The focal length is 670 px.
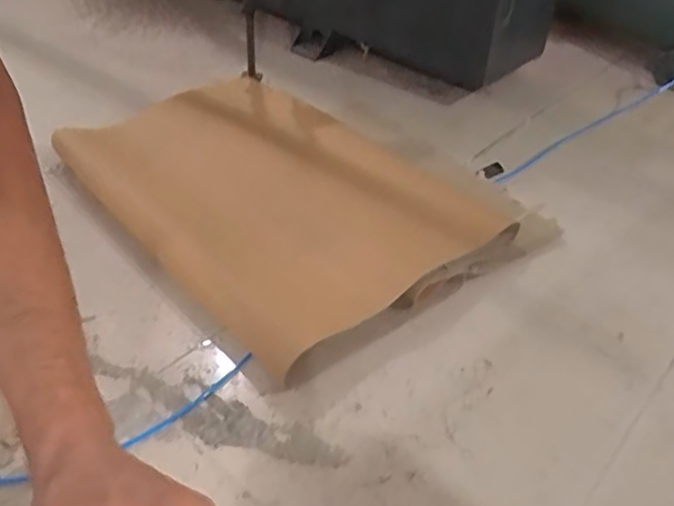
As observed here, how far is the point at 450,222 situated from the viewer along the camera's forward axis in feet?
6.011

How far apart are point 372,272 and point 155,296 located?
54.0 centimetres

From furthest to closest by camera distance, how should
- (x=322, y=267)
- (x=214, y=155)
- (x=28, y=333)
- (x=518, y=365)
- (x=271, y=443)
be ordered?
(x=214, y=155)
(x=322, y=267)
(x=518, y=365)
(x=271, y=443)
(x=28, y=333)

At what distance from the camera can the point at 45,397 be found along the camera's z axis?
0.360 meters

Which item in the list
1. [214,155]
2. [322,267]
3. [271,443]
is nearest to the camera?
[271,443]

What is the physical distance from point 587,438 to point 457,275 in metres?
0.469

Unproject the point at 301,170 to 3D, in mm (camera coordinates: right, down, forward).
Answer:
(-101, -234, 1896)

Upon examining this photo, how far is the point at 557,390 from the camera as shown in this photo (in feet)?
4.849

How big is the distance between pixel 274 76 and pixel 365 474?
1.656 metres

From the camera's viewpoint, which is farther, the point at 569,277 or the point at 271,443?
the point at 569,277

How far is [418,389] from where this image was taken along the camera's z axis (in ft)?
4.782

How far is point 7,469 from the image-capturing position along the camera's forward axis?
49.24 inches

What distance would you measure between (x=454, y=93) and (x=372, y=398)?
1480 millimetres

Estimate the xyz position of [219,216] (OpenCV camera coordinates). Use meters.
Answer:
(-0.307, -0.096, 1.755)

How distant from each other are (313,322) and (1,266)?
121.4 centimetres

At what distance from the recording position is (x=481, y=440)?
1.362 meters

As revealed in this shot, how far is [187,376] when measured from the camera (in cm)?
142.3

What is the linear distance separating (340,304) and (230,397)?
1.224 feet

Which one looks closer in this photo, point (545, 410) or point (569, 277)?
point (545, 410)

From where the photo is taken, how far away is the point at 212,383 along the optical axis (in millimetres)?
1429

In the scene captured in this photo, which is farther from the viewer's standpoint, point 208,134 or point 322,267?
point 208,134

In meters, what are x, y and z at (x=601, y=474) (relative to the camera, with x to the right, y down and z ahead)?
(0.520, 0.436, 1.316)

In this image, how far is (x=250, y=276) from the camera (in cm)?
164.2
